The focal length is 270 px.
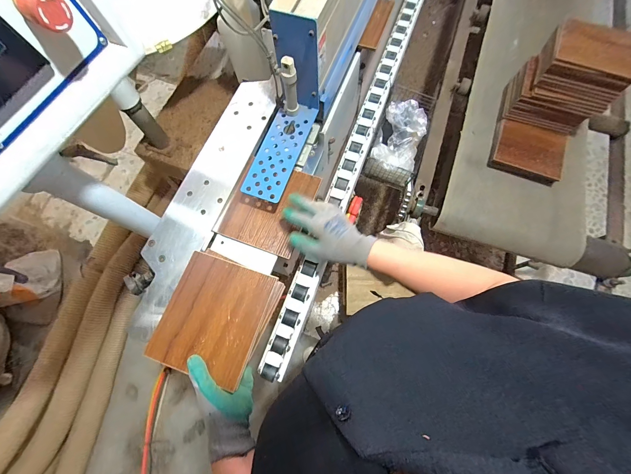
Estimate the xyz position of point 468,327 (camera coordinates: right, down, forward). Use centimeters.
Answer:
(12.9, 7.6, 22.6)

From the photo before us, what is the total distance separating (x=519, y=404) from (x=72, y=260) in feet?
7.078

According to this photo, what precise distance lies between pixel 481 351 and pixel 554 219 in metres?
0.763

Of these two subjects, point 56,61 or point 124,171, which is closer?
point 56,61

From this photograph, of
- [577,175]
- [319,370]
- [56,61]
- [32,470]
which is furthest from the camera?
[32,470]

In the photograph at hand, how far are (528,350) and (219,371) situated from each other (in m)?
0.401

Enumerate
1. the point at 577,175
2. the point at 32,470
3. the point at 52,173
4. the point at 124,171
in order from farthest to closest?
the point at 124,171 → the point at 32,470 → the point at 577,175 → the point at 52,173

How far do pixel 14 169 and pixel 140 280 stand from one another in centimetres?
30.0

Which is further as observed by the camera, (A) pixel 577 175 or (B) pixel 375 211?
(B) pixel 375 211

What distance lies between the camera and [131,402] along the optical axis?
131.9 cm

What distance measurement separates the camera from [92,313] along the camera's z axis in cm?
131.9

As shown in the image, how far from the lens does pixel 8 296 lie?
4.436 feet

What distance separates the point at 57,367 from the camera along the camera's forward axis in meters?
1.263

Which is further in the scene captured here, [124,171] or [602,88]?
[124,171]

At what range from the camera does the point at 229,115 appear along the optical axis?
60.2 centimetres

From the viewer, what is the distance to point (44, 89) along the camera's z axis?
317mm

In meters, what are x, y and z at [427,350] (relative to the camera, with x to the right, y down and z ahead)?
(0.093, 0.094, 0.222)

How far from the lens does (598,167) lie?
1392mm

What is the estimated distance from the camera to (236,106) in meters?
0.608

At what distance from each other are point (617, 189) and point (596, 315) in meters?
0.938

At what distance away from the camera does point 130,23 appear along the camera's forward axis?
700mm

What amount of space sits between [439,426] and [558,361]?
89 mm

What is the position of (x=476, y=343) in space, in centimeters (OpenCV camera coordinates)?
(12.5, 8.3, 20.8)
